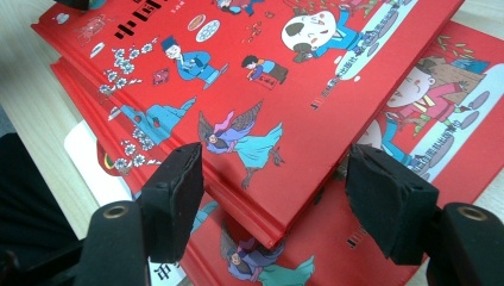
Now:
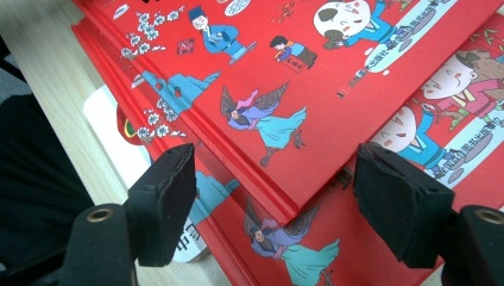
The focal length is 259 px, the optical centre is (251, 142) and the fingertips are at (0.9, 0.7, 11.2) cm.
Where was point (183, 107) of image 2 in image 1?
[163, 137]
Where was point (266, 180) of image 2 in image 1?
[249, 201]
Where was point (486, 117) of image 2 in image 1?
[447, 120]
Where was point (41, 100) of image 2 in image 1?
[24, 138]
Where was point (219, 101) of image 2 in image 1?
[196, 127]
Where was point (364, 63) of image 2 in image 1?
[334, 72]
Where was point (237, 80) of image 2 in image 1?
[212, 104]
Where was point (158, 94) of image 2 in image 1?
[137, 126]
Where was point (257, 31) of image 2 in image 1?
[228, 53]
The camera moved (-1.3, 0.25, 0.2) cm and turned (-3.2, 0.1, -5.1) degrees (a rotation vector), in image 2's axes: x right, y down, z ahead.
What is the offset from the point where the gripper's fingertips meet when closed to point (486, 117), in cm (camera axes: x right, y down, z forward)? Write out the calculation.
Match in image 1: (447, 120)
Lens distortion: small
With the camera's turn undone = (447, 120) rotated by (3.2, -0.1, 5.1) degrees = (449, 123)
Disparity in x = 449 − 486 = -37 px
Pixels from centre = 449 − 251 = 198 px
Depth = (focal length × move right − pixels from centre × move ahead) / disparity = (259 × (-1.3) − 198 × 0.2) / (-37) = (-336.7 − 39.6) / (-37) = -376.3 / (-37) = 10.2 cm
Right of the camera = (x − centre x) × depth / focal length = (486 − 251) × 10.2 / 259 = 9.3 cm
Down from the camera = (y − centre y) × depth / focal length = (117 − 142) × 10.2 / 259 = -1.0 cm
Offset = (right, down, depth) − fingertips = (9.3, -1.0, 10.2) − (0.9, 0.7, 11.2) = (8.4, -1.7, -1.0) cm
Between the fingers? no
